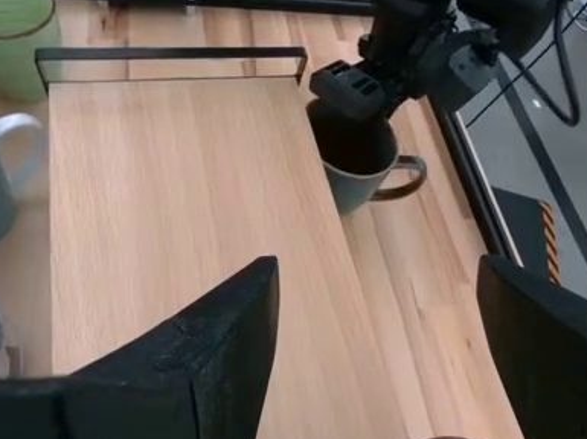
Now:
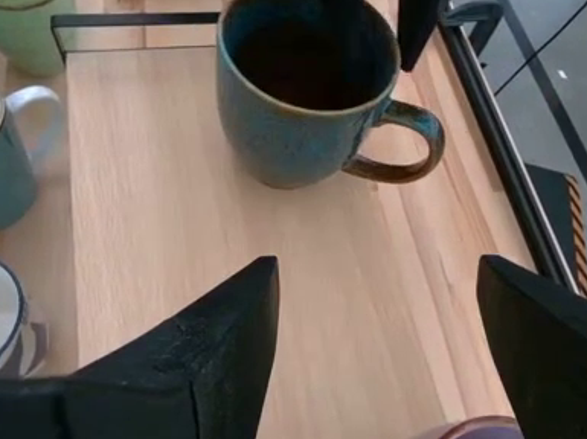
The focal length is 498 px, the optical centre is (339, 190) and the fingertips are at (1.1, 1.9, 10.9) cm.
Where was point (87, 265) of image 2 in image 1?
[63, 289]
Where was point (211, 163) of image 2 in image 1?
[188, 192]
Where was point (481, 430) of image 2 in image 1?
out of view
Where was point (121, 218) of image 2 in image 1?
[98, 243]
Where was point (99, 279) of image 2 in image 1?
[75, 303]
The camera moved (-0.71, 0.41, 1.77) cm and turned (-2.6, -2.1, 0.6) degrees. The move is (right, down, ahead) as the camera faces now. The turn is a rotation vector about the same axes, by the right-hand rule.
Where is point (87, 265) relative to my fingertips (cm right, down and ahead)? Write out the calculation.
In image 1: (63, 289)
Lens distortion: small
With the camera's turn undone = (63, 289) rotated by (2.6, 2.1, -0.6) degrees = (89, 267)
Disparity in x = 89 - 87 = 2 px, too small to triangulate
Estimated depth: about 29.2 cm
Right of the camera: about -14.9 cm
Down from the camera: about 4.5 cm
From the fingertips = (right, down, depth) - fingertips = (-14.9, 4.5, 29.2) - (1.1, 1.9, 10.9) = (-16.0, 2.6, 18.3) cm
Is that point where the fingertips would close? no
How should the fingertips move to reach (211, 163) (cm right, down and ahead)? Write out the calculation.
In image 1: (188, 192)
Lens distortion: small
With the camera's turn undone = (188, 192) rotated by (2.6, 2.1, -0.6) degrees = (208, 171)
Disparity in y = 171 - 163 = 8 px, too small to triangulate
Estimated depth: about 34.5 cm
Right of the camera = (x - centre x) * depth / focal length = (211 - 339) * 34.5 / 498 = -8.9 cm
Down from the camera = (y - centre y) * depth / focal length = (163 - 190) * 34.5 / 498 = -1.9 cm
From the fingertips = (right, down, depth) - fingertips = (-8.9, -1.9, 34.5) - (1.1, 1.9, 10.9) = (-10.0, -3.8, 23.6) cm
Is that point where the fingertips would close? no
